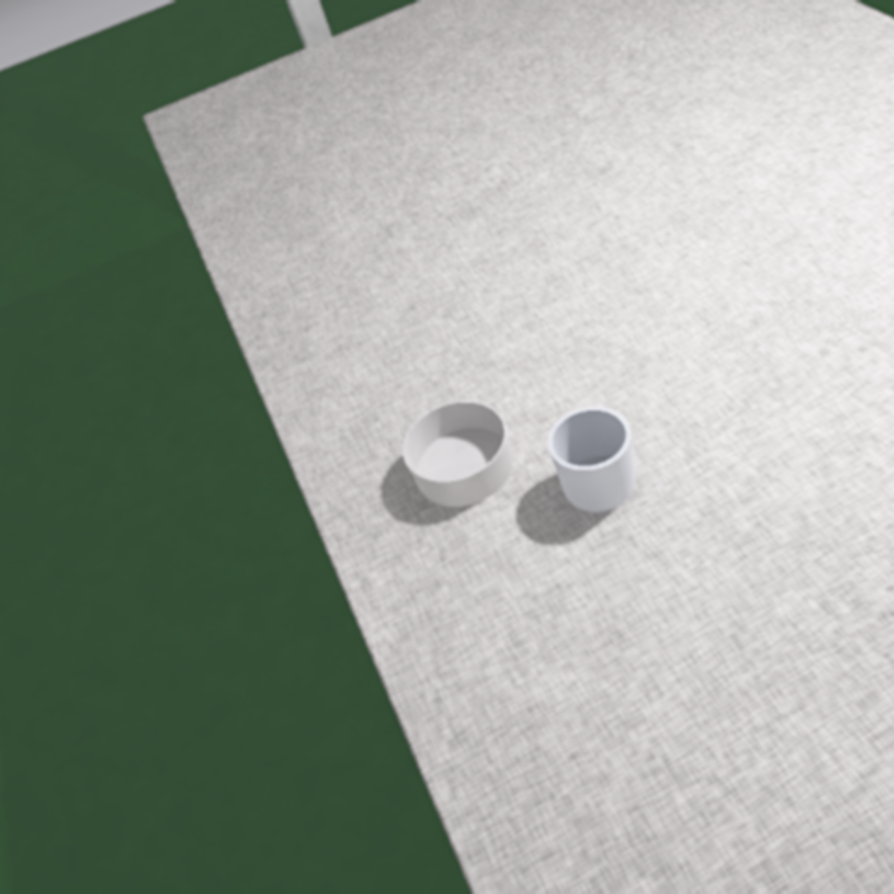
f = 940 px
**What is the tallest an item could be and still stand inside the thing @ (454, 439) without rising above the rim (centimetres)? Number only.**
4.1

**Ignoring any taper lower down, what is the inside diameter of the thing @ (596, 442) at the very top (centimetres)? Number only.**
7.4

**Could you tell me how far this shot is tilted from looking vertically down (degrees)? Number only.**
44

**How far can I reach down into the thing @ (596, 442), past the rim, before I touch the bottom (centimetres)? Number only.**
6.9

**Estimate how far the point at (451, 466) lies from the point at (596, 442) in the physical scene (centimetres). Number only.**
16.3

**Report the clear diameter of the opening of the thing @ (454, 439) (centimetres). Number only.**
10.8

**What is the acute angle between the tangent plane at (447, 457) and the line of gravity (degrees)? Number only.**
90

